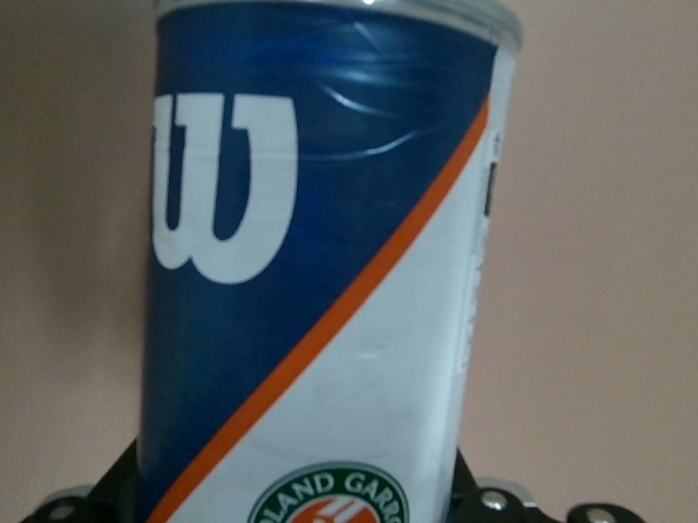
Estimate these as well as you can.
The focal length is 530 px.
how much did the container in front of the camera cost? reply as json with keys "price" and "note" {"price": null, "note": "can't tell the price from the photo"}
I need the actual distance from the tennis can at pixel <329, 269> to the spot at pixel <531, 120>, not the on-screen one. Somewhere around 16.3cm.
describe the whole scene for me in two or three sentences a tennis ball can with a clear lid fills the middle of the view, with a big white w on dark blue, an orange diagonal stripe and a white lower part with a round green and orange logo. black gripper parts with metal screws show at the bottom on both sides. behind it is a plain beige-pink background.
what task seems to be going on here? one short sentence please the gripper seems to be holding or reaching for a tennis ball can.
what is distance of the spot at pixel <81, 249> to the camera Looks like 18.4cm.
